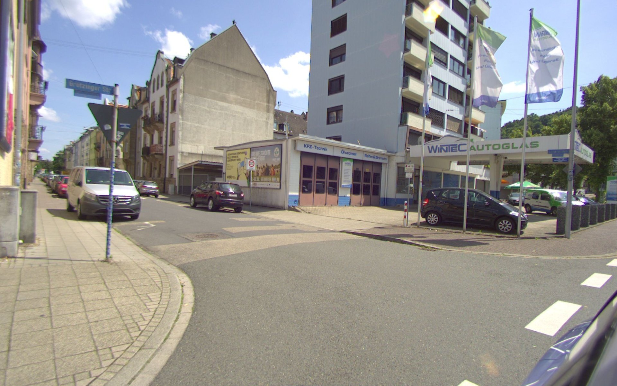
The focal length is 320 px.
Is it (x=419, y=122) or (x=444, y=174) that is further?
(x=444, y=174)

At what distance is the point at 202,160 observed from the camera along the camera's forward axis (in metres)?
35.2

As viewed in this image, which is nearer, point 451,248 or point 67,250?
point 67,250

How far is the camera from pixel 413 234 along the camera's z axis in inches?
418

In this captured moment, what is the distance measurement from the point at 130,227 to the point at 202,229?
7.43 feet

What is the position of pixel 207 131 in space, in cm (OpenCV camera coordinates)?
(-1076, -617, 3544)

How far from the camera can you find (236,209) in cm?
1781

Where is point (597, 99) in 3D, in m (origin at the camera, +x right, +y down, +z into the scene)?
(31.85, -9.40, 34.68)

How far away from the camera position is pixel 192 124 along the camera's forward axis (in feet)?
113

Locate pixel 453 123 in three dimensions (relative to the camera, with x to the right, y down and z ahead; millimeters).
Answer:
(14006, -5974, 29864)

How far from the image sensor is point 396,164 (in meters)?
24.1

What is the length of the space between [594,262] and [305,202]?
1374cm

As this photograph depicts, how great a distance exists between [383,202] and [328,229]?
13.6m

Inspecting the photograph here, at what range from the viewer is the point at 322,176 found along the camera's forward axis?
23410 mm

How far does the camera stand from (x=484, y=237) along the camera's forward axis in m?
10.5

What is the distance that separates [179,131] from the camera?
3347 centimetres

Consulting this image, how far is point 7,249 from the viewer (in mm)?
5216

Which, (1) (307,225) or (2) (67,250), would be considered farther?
(1) (307,225)

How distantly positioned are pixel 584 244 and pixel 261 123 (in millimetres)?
34614

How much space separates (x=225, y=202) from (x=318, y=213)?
4.89 m

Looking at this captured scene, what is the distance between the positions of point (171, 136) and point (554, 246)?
34.9m

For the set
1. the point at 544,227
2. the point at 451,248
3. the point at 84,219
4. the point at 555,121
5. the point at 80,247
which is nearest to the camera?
the point at 80,247

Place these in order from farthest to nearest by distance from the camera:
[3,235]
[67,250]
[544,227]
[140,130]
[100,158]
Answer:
1. [100,158]
2. [140,130]
3. [544,227]
4. [67,250]
5. [3,235]
